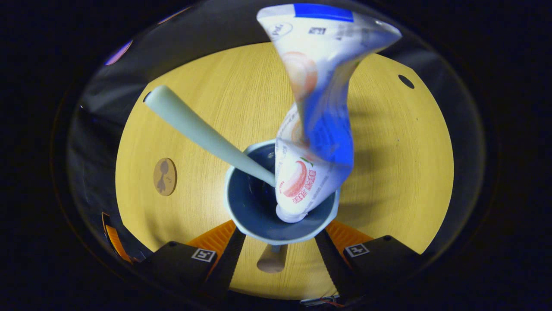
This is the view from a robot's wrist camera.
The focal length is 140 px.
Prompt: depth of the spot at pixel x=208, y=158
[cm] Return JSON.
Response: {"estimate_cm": 20.0}

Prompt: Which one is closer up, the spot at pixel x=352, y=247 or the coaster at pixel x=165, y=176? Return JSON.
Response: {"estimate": "spot at pixel x=352, y=247"}

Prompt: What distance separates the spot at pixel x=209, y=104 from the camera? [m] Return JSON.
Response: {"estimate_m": 0.223}

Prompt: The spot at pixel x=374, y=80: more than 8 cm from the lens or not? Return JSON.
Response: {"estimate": true}

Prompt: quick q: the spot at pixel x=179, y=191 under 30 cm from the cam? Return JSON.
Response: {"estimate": true}

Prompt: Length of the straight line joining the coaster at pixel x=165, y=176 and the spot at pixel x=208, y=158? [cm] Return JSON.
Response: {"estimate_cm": 11.6}

